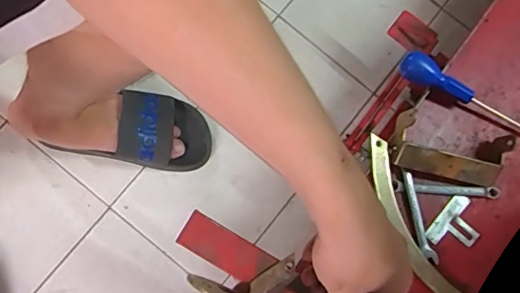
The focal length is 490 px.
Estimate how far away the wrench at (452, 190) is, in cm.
57.8
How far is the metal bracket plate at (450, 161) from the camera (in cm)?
56.8
